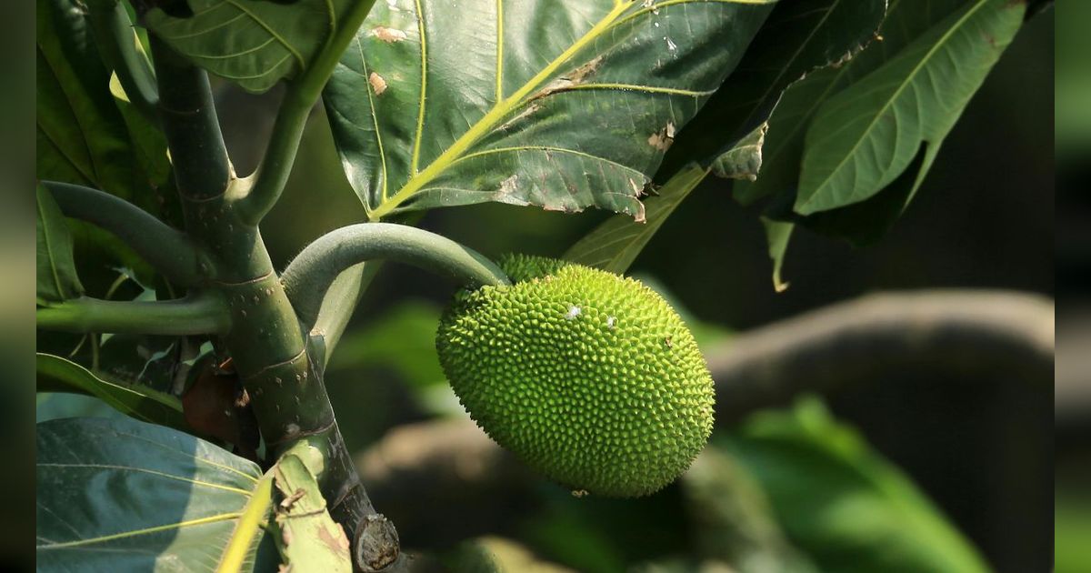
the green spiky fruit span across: 10 cm
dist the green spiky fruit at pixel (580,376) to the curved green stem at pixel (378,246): 12 cm
